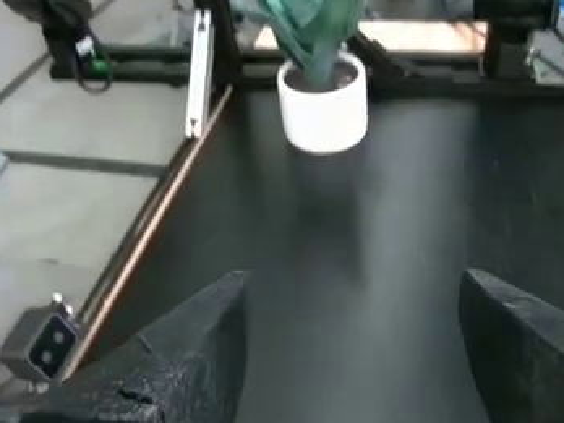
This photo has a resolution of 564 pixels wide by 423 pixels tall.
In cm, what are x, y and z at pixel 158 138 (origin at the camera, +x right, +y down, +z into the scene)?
(-49.0, -29.1, 214.6)

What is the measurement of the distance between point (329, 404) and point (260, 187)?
0.260m

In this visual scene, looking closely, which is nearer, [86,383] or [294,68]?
[86,383]

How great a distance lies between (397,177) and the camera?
1.826 feet

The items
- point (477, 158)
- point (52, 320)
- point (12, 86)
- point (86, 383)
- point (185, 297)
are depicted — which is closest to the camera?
point (86, 383)

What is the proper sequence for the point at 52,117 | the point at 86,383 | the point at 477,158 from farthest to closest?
the point at 52,117 > the point at 477,158 > the point at 86,383

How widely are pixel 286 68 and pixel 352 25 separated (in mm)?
110

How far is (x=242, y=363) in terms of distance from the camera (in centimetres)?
9.7

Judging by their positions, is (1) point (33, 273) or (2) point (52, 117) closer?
(1) point (33, 273)

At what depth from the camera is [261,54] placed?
0.753 m

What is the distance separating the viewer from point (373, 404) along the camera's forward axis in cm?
38.6

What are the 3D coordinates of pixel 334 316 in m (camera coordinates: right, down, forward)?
(0.045, 0.089, 0.445)

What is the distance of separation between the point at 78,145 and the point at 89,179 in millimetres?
255

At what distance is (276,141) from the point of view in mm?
632

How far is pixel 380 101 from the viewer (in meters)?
0.664

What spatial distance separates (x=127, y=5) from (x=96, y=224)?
6.358 feet

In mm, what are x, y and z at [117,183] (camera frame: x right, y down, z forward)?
(-597, -101, 1976)

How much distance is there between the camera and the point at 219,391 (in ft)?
0.273

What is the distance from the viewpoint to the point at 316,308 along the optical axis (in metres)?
0.454

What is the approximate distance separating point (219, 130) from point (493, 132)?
0.330 meters

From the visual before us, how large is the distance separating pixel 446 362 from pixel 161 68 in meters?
0.580

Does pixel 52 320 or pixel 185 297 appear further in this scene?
pixel 185 297

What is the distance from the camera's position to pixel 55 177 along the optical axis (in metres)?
2.058
